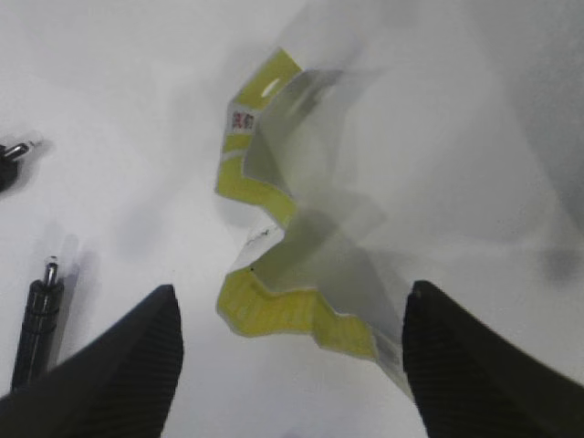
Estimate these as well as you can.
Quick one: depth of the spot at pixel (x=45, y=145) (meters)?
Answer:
0.168 m
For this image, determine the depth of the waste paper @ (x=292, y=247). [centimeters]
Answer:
16.4 cm
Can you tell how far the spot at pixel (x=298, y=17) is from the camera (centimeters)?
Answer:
15.1 cm
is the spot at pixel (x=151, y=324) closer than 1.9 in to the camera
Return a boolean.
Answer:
False
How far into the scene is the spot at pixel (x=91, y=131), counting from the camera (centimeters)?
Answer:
16.5 cm
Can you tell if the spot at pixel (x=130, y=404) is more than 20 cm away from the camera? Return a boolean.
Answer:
False
